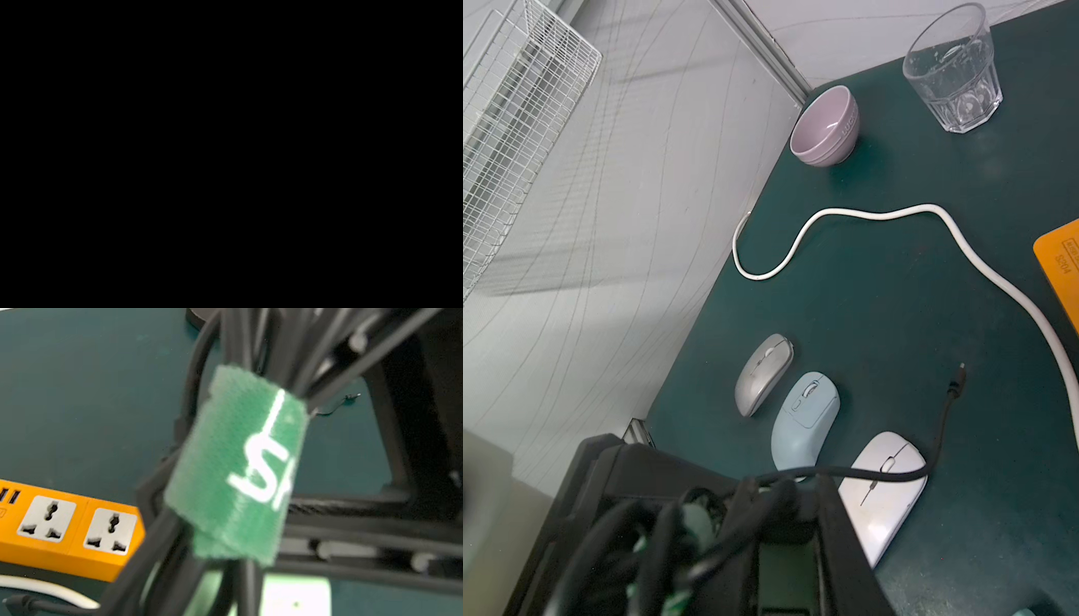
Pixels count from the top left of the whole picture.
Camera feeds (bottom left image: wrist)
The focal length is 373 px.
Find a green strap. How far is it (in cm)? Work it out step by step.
Location: (234, 461)
Endpoints: (209, 559), (265, 379)
Size in the image = √((265 − 209)² + (559 − 379)²) = 189 px
Actual size ≈ 3.1 cm
Distance from the camera = focal length × actual size / size in the image = 373 × 3.1 / 189 = 6.1 cm
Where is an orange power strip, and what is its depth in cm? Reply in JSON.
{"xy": [38, 524], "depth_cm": 27.3}
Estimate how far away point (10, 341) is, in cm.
45.7
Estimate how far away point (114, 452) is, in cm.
37.4
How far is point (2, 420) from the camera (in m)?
0.38
